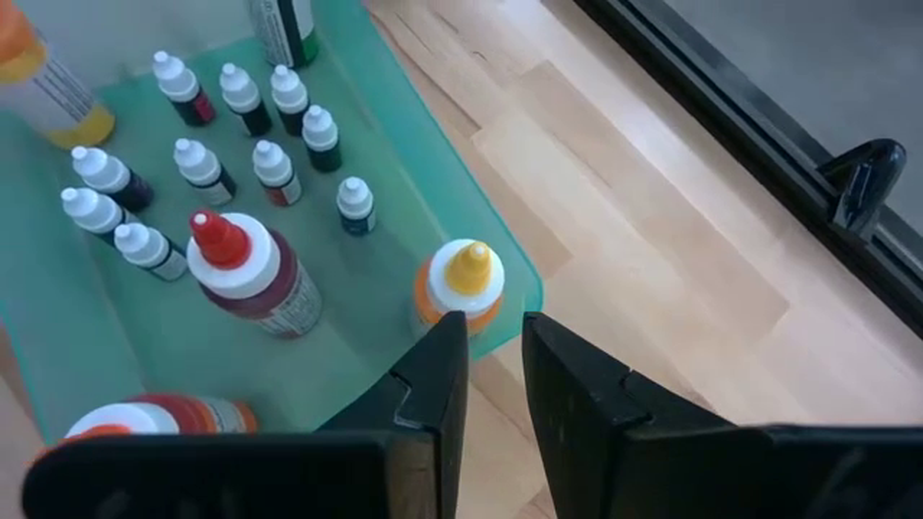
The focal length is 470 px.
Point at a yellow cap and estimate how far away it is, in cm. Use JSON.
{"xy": [469, 264], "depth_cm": 14.8}
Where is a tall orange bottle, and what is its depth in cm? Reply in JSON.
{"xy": [43, 94], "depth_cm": 21.5}
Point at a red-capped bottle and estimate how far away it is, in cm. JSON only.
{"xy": [245, 265], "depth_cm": 15.3}
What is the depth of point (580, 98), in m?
0.314
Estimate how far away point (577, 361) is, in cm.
8.2
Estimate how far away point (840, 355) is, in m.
0.282
